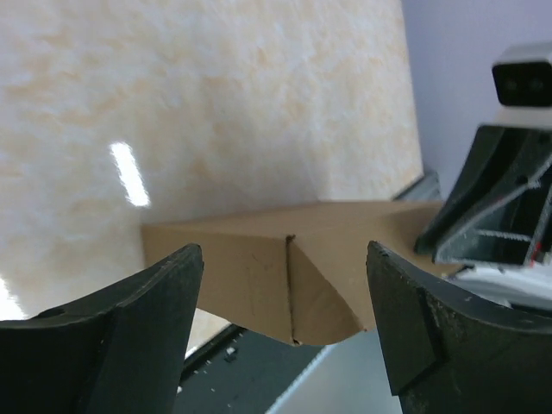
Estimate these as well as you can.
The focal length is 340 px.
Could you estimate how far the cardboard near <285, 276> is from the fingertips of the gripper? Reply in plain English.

3.0 cm from the fingertips.

